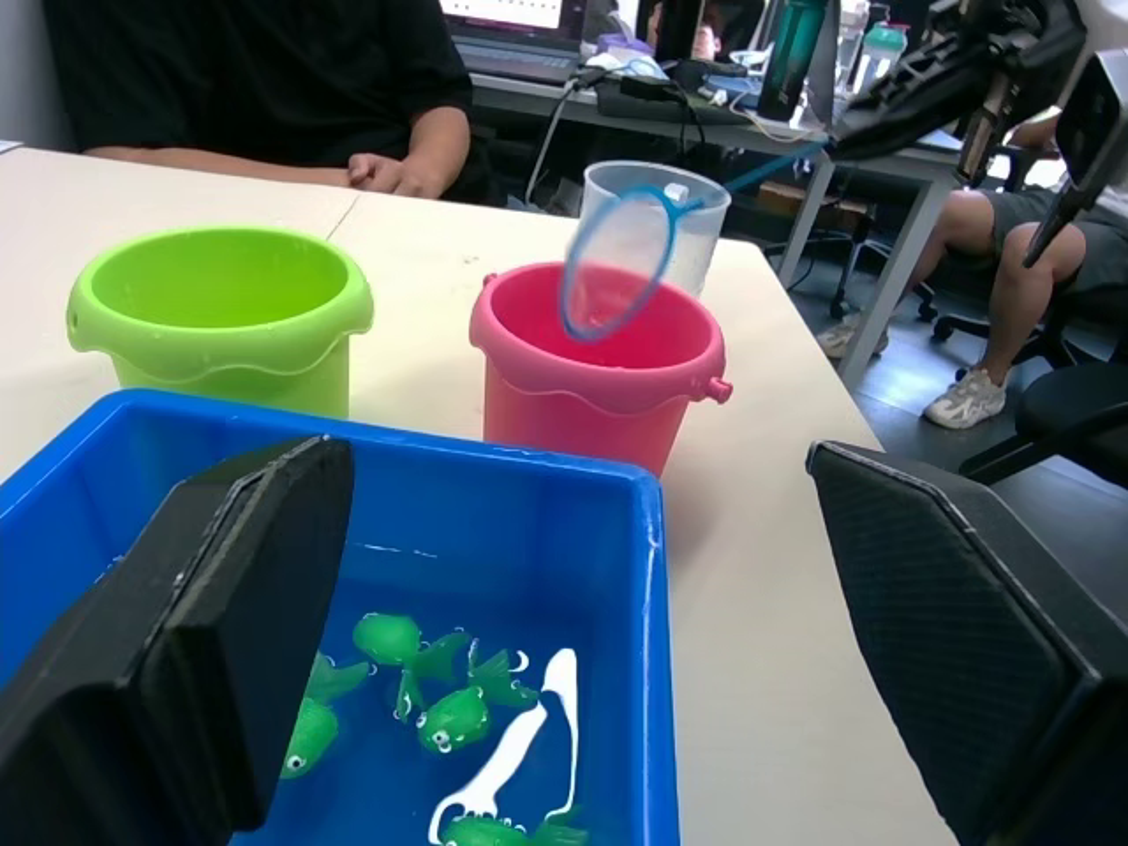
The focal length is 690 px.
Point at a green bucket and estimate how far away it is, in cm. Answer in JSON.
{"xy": [230, 312], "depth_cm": 33.2}
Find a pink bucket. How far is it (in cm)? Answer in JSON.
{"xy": [608, 397], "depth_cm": 26.0}
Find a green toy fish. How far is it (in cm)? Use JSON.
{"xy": [455, 723], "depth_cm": 19.9}
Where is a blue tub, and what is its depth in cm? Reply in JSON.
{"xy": [534, 550], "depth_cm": 23.6}
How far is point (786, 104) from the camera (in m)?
1.21
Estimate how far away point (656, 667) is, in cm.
16.9
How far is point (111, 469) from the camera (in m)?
0.22
